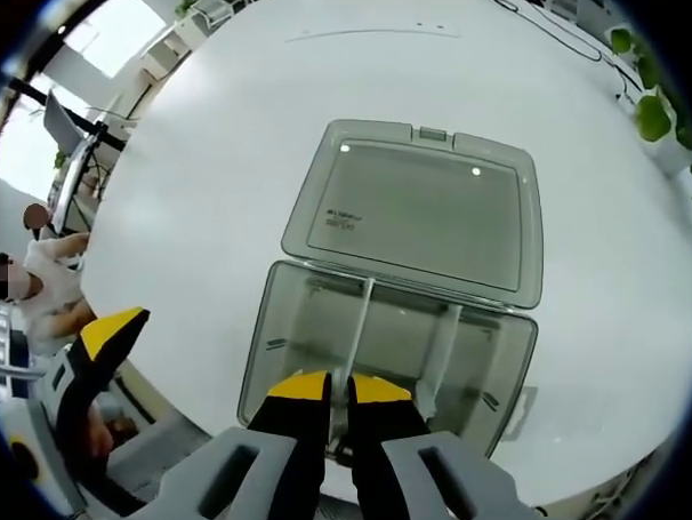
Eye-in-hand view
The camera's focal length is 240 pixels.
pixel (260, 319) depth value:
136 mm
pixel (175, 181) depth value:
258 mm
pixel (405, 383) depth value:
150 mm
